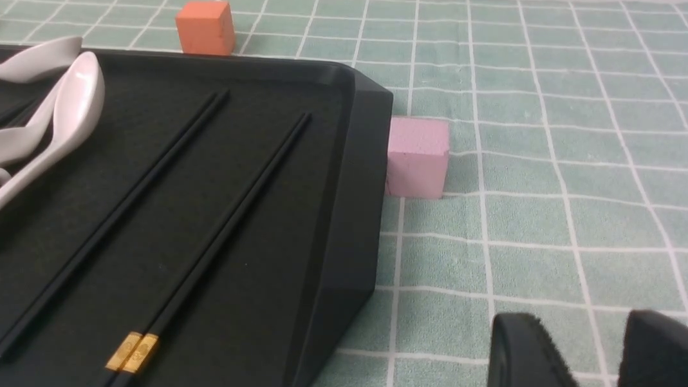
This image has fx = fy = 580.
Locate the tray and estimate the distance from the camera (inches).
(340, 199), 13.0 in
